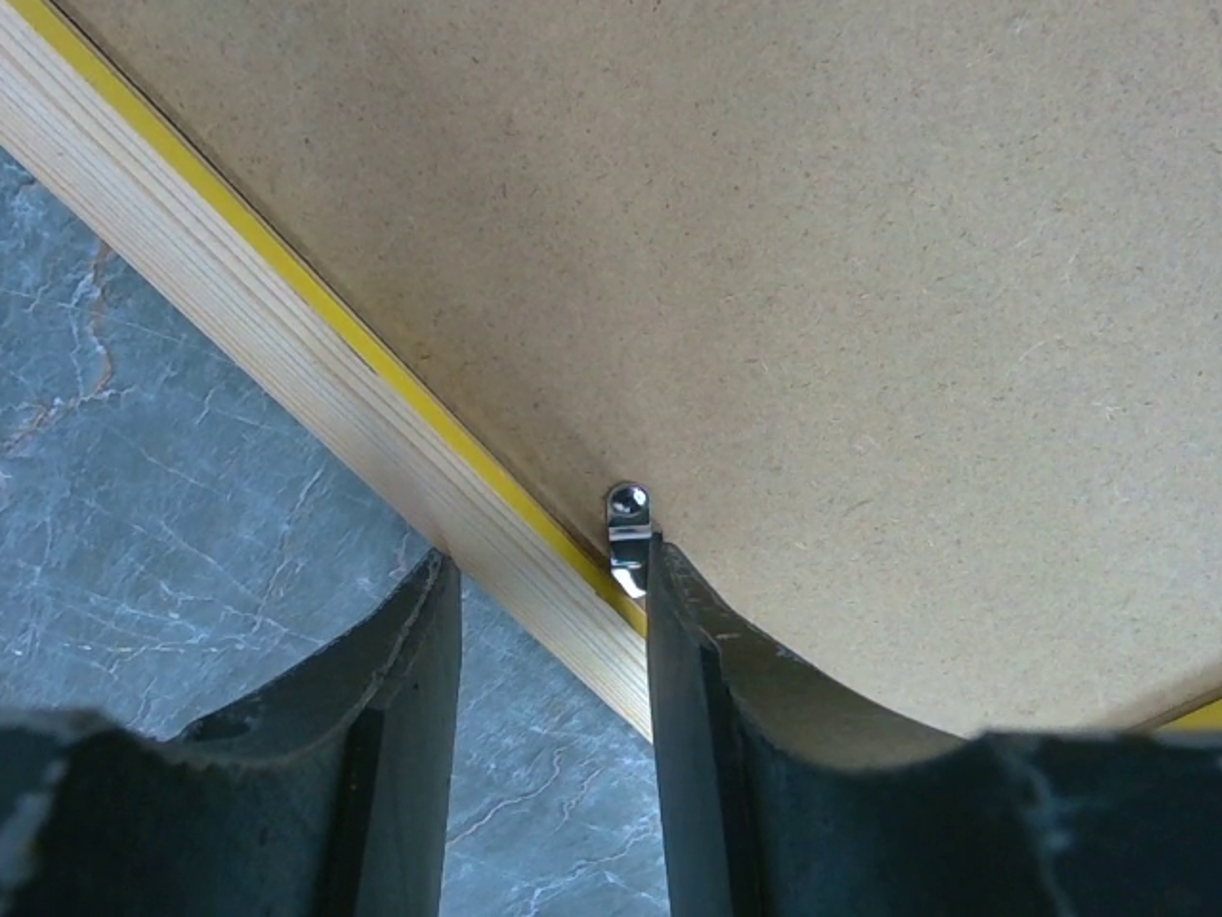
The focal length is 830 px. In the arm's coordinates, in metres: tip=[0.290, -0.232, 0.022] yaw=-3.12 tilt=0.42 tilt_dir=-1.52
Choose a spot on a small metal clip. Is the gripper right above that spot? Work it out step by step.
Small metal clip: at (629, 526)
Where the gripper would land: (556, 551)
Error right in the picture ≈ 0.013 m
Error up in the picture ≈ 0.004 m
Picture right, in the arm's axes = (cos(yaw), sin(yaw)) = (cos(-3.12), sin(-3.12)) = (-1.000, -0.022)
Picture up, in the arm's axes = (-sin(yaw), cos(yaw)) = (0.022, -1.000)
Move = error right * picture right + error up * picture up = 0.013 * (-1.000, -0.022) + 0.004 * (0.022, -1.000) = (-0.013, -0.004) m
Goal = tip + move = (0.290, -0.232) + (-0.013, -0.004) = (0.277, -0.236) m
Distance to move = sqrt((-0.013)^2 + (-0.004)^2) = 0.014 m
Lined up (within 0.02 m)? 0.014 < 0.02, so yes
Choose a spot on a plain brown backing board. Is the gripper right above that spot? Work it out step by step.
Plain brown backing board: at (888, 272)
Where the gripper would land: (556, 551)
Error right in the picture ≈ 0.053 m
Error up in the picture ≈ 0.052 m
Picture right, in the arm's axes = (cos(yaw), sin(yaw)) = (cos(-3.12), sin(-3.12)) = (-1.000, -0.022)
Picture up, in the arm's axes = (-sin(yaw), cos(yaw)) = (0.022, -1.000)
Move = error right * picture right + error up * picture up = 0.053 * (-1.000, -0.022) + 0.052 * (0.022, -1.000) = (-0.052, -0.053) m
Goal = tip + move = (0.290, -0.232) + (-0.052, -0.053) = (0.238, -0.285) m
Distance to move = sqrt((-0.052)^2 + (-0.053)^2) = 0.074 m
Lined up (within 0.02 m)? 0.074 >= 0.02, so no
